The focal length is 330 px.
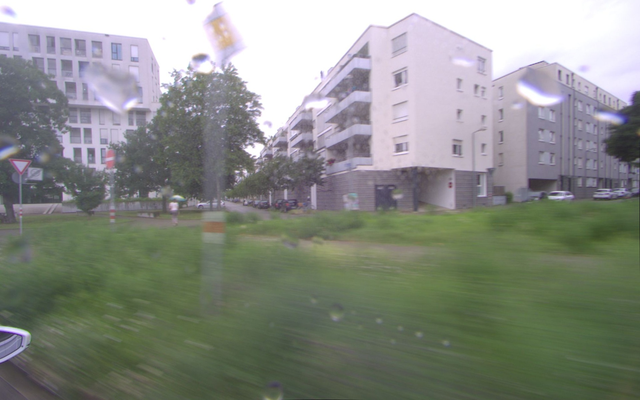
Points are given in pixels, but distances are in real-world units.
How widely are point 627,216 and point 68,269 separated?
10836 mm

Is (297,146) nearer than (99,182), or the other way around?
(99,182)

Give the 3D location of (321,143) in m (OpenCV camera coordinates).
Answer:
(0.18, -7.98, 43.34)

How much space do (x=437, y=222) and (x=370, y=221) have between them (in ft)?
8.10

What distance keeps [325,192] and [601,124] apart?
49719mm

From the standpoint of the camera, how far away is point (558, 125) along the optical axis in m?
44.6

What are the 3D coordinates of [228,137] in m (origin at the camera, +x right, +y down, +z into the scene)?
(-10.01, -7.24, 35.76)

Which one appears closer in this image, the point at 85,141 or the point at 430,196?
the point at 430,196

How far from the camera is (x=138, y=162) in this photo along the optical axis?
3334 cm

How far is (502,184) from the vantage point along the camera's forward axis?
42.6m

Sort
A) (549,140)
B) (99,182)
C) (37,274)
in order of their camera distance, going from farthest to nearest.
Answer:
(549,140) > (99,182) > (37,274)

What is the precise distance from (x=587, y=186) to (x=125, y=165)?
6579 cm

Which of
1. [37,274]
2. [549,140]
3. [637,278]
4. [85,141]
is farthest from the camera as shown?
[85,141]

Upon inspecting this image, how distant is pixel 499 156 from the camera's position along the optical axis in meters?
42.9

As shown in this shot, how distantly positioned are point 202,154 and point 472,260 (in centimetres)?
3420

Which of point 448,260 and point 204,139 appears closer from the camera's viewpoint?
point 448,260

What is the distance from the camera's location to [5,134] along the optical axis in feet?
73.5

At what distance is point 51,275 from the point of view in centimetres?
379

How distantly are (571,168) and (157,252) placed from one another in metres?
58.0

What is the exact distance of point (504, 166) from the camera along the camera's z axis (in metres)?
42.1

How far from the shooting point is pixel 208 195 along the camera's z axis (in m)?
37.7

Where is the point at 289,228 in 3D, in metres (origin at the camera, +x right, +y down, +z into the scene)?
(-1.14, 0.79, 12.11)

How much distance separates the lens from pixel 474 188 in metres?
32.0
